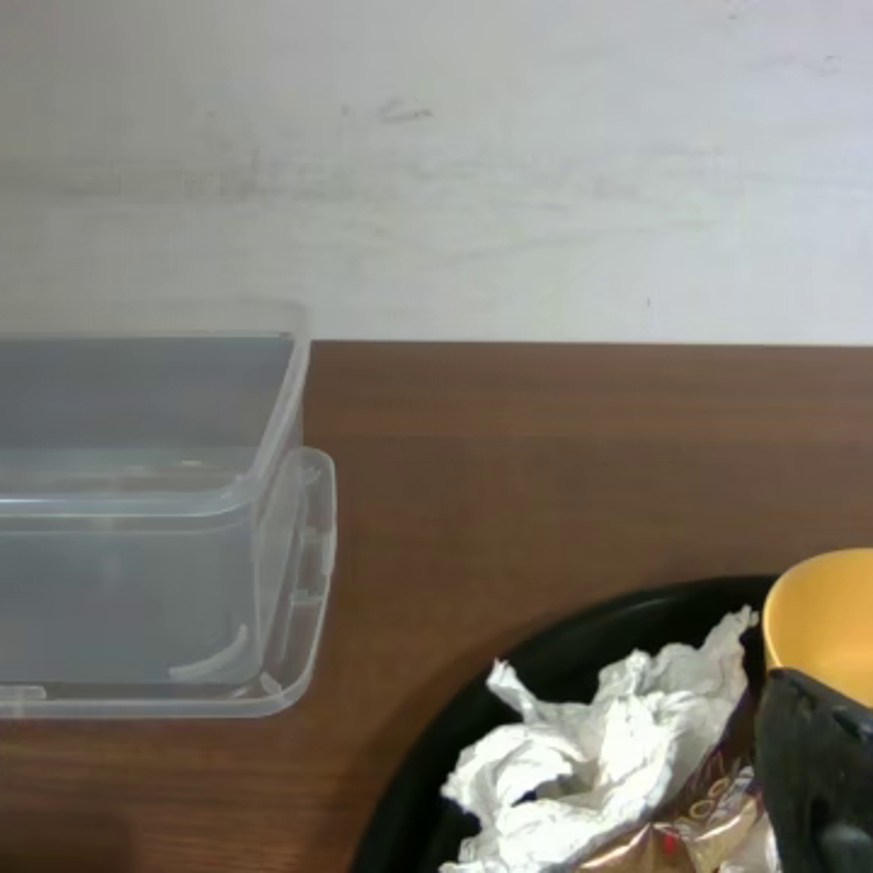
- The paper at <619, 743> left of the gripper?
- No
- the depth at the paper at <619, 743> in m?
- Seen from the camera, the paper at <619, 743> lies at a depth of 0.236m.
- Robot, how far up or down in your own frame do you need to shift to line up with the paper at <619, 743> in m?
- In the eye-in-hand camera, the up/down gap between the gripper's aim and the paper at <619, 743> is 0.114m down.
